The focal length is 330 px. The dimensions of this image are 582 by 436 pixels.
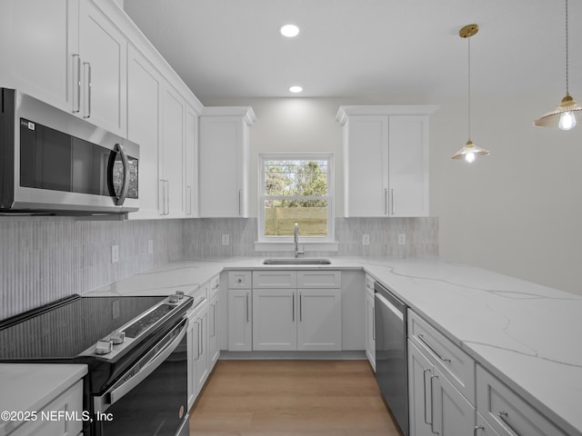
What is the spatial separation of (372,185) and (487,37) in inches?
58.3

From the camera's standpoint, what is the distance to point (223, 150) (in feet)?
10.9

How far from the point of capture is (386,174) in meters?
3.29

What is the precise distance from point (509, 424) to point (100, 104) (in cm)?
203

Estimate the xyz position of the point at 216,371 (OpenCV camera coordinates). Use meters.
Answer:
(-0.64, 1.33, 2.83)

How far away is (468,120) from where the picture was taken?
358 centimetres

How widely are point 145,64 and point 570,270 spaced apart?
14.5 ft

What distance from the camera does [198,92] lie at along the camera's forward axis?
11.5ft

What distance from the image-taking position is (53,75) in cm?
124

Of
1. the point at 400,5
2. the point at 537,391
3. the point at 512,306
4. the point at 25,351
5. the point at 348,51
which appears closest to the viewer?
the point at 537,391

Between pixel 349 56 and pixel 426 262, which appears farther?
pixel 426 262

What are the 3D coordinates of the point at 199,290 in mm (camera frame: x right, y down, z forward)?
(-640, 506, 2305)

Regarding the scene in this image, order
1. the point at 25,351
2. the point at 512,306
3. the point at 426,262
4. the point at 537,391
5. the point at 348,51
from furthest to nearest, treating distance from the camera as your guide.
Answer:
the point at 426,262, the point at 348,51, the point at 512,306, the point at 25,351, the point at 537,391

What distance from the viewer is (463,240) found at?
3.60 m

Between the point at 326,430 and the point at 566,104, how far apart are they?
2290 millimetres

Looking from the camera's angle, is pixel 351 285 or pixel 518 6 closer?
pixel 518 6

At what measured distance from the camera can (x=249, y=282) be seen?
9.81 ft

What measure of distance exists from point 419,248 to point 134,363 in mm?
3112

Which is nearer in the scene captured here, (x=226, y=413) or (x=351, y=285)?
(x=226, y=413)

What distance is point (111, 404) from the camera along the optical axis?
109cm

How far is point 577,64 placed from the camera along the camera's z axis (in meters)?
2.93

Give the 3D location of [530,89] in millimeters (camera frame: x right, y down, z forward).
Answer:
(2490, -1337, 3420)

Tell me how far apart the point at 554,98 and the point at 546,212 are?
122 centimetres
